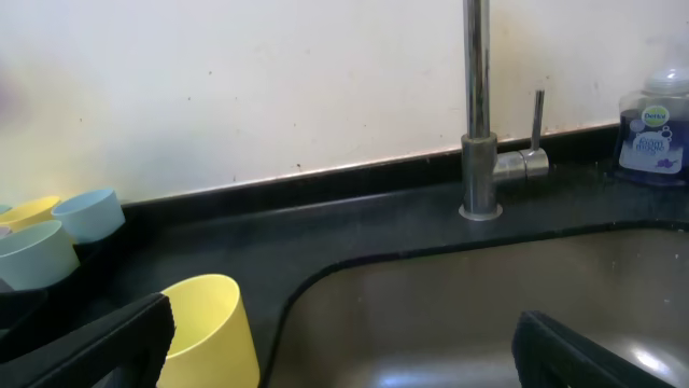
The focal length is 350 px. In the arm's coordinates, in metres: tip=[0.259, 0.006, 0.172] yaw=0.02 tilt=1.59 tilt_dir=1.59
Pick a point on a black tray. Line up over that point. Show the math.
Black tray: pixel (39, 312)
Spot straight below the gripper: below the picture
Offset right in the picture ≈ -0.345 m
Offset up in the picture ≈ 0.185 m
Picture right, in the arm's axes = (cos(yaw), sin(yaw)) = (cos(0.02), sin(0.02)) = (1.000, 0.020)
Picture up, in the arm's axes = (-sin(yaw), cos(yaw)) = (-0.020, 1.000)
Move = offset right · picture right + offset up · picture up = -0.345 · (1.000, 0.020) + 0.185 · (-0.020, 1.000) = (-0.349, 0.178) m
Target = tip + move = (0.259, 0.006) + (-0.349, 0.178) = (-0.090, 0.184) m
Distance to move = √((-0.349)² + 0.178²) = 0.392 m
Lined up before moving (within 0.02 m)? 0.392 ≥ 0.02, so no
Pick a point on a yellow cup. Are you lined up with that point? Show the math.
Yellow cup: pixel (211, 361)
Spot straight below the gripper: below the picture
Offset right in the picture ≈ -0.106 m
Offset up in the picture ≈ 0.073 m
Picture right, in the arm's axes = (cos(yaw), sin(yaw)) = (cos(0.02), sin(0.02)) = (1.000, 0.020)
Picture up, in the arm's axes = (-sin(yaw), cos(yaw)) = (-0.020, 1.000)
Move = offset right · picture right + offset up · picture up = -0.106 · (1.000, 0.020) + 0.073 · (-0.020, 1.000) = (-0.107, 0.071) m
Target = tip + move = (0.259, 0.006) + (-0.107, 0.071) = (0.152, 0.077) m
Distance to move = √((-0.107)² + 0.071²) = 0.128 m
Lined up (within 0.02 m)? 0.128 ≥ 0.02, so no
